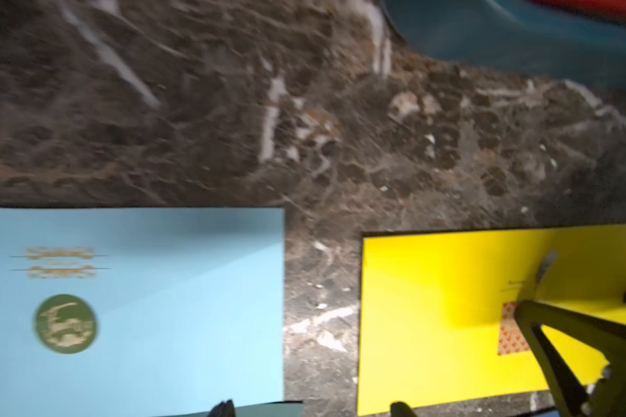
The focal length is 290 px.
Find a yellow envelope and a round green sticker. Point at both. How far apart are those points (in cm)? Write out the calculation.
Yellow envelope: at (439, 283), depth ≈ 17.8 cm
Round green sticker: at (66, 321), depth ≈ 15.2 cm
Gap in the image plane ≈ 20.5 cm
Depth gap = 17.8 − 15.2 = 2.6 cm
Total distance = √(gap in the image plane² + depth gap²) = √(20.5² + 2.6²) = 20.7 cm
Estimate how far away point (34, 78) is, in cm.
12.9
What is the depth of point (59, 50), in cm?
12.8
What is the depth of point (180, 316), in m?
0.160
